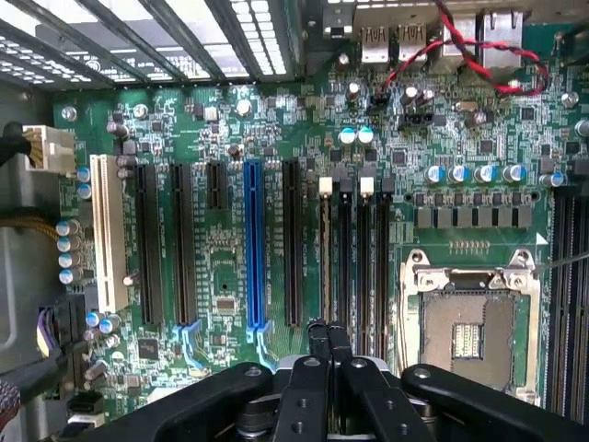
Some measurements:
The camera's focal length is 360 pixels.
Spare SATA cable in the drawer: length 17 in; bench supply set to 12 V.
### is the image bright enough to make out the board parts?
Yes, the board is well lit and its parts are easy to make out, though fine detail is a bit soft.

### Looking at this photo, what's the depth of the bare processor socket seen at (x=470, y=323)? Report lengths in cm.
20

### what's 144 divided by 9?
144 divided by 9 is 16.

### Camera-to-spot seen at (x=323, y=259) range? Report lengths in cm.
20

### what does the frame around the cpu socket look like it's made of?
It looks like silvery metal.

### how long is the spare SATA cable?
17 in

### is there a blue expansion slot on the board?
Yes, there is one blue slot among the black ones.

